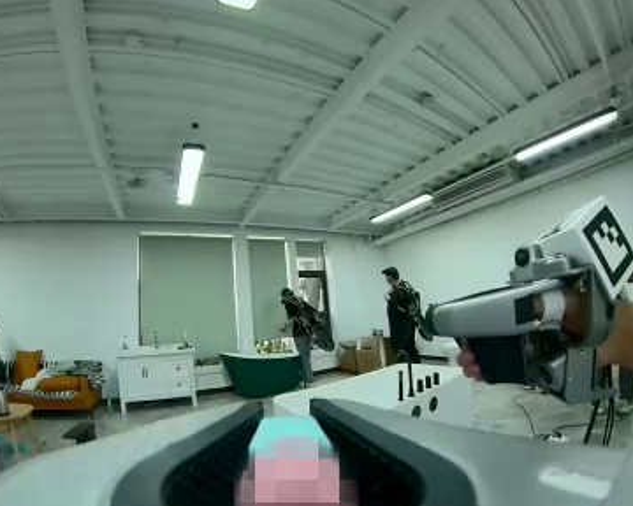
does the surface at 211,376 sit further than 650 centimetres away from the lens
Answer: Nope.
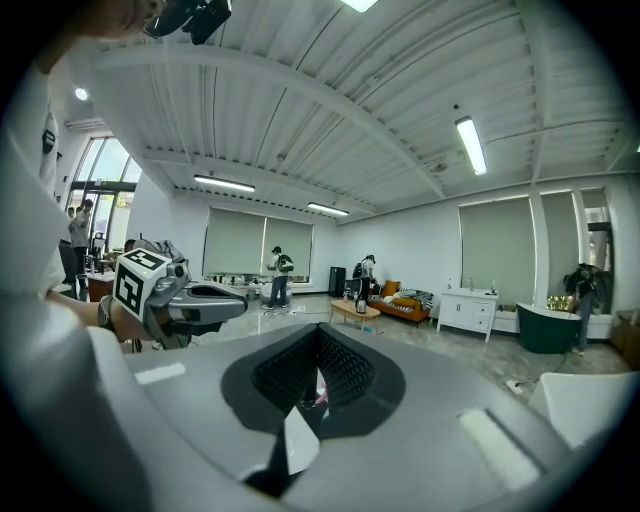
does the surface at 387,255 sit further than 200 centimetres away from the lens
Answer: Yep.
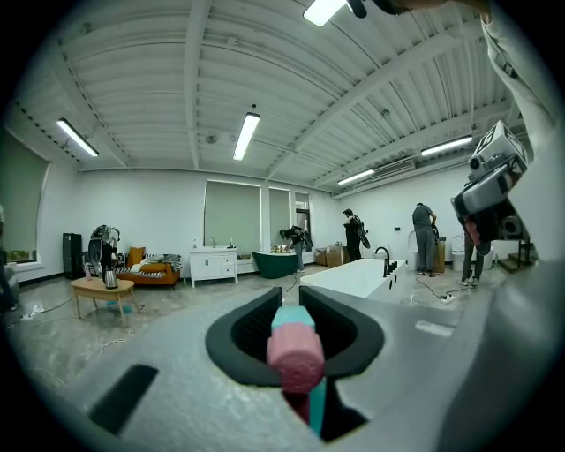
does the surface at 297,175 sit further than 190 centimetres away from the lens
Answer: Yep.
